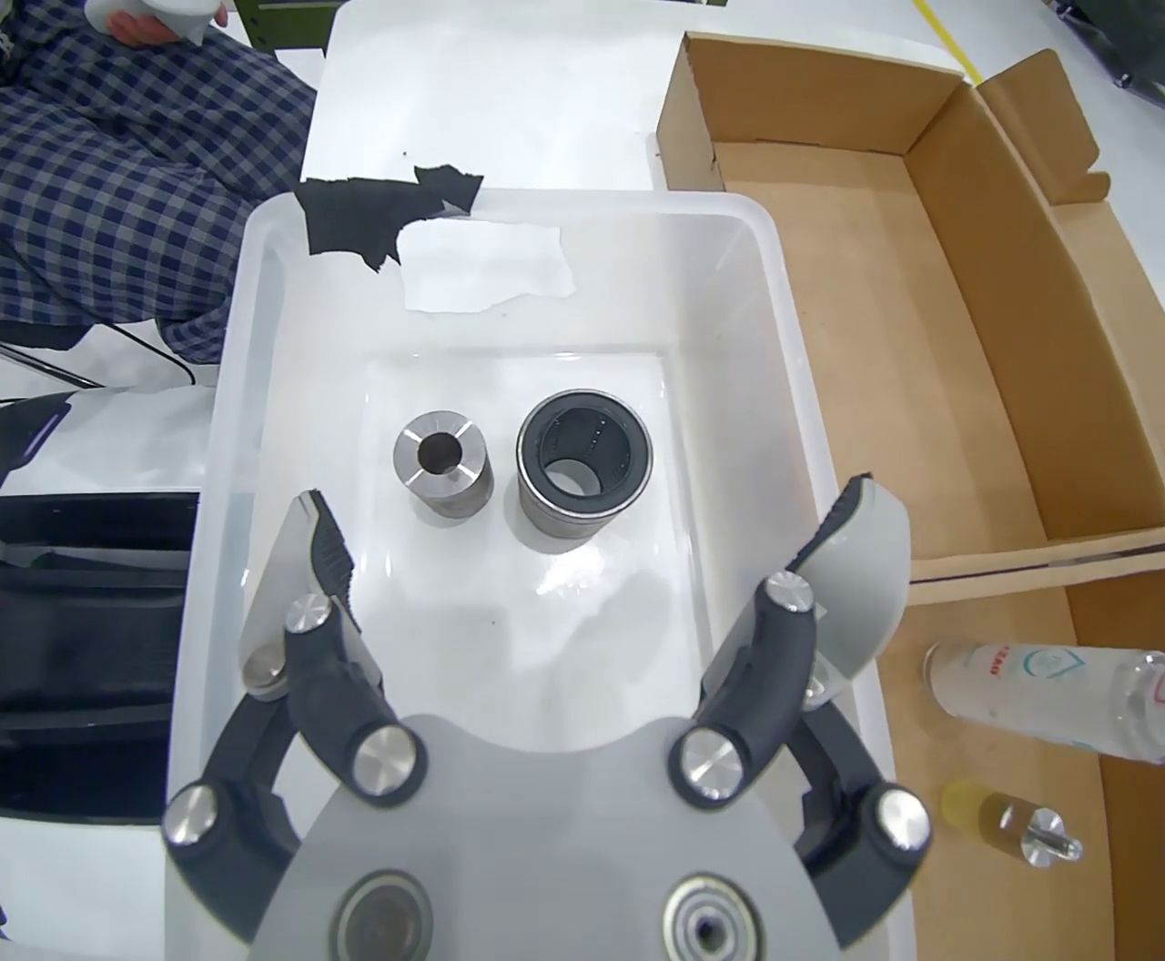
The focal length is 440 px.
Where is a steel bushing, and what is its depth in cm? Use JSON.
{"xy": [441, 465], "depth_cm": 18.5}
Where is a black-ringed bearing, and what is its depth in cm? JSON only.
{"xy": [582, 465], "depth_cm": 22.4}
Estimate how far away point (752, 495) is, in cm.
17.6
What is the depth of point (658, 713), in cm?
20.4
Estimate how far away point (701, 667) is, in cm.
21.1
